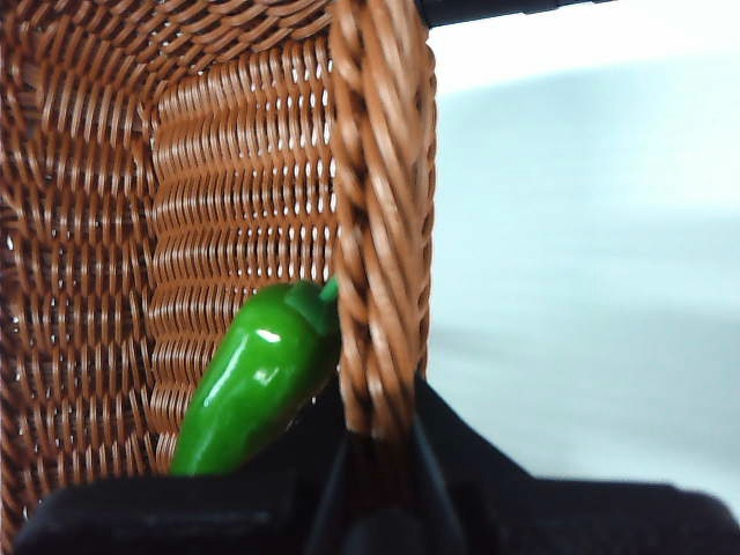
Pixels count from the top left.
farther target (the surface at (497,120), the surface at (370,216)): surface at (497,120)
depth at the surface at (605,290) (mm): 276
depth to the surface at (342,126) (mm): 98
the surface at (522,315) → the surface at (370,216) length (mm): 216
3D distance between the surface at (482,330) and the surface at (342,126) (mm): 224
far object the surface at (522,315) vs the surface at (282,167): surface at (522,315)
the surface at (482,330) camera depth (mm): 303
